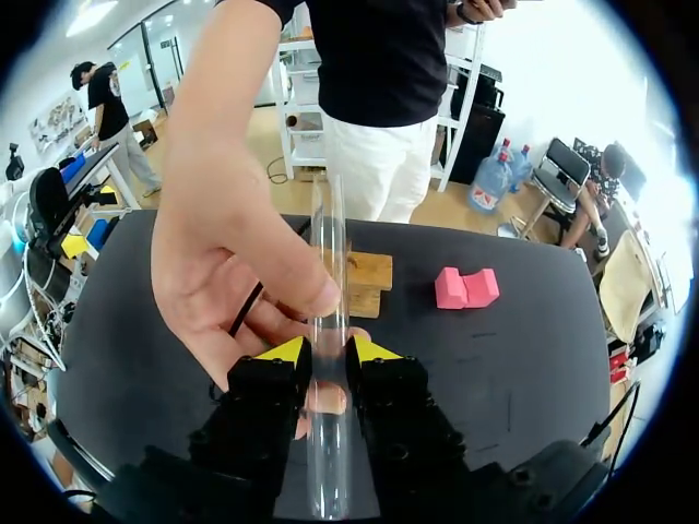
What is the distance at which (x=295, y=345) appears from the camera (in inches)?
3.57

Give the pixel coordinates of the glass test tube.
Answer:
[330, 464]

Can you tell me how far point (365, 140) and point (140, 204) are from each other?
7.522ft

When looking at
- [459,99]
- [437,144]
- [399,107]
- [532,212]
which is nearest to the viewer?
[399,107]

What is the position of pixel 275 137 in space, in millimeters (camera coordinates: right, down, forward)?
(-603, -1189, 2074)

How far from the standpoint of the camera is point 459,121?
1098 millimetres

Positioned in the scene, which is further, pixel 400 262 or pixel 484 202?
pixel 484 202

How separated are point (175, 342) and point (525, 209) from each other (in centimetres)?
239.1

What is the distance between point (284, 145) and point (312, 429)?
5.281 feet

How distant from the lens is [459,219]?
1414 mm

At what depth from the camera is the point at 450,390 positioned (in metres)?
0.215

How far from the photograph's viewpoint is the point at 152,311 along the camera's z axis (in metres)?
0.264

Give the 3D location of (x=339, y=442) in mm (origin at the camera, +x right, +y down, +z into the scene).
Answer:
(2, 92, 84)

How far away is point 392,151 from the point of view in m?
0.535

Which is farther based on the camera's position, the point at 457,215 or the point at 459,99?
the point at 457,215

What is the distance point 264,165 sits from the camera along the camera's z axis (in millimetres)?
1779

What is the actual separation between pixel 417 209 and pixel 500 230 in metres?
0.658

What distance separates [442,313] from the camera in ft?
0.901
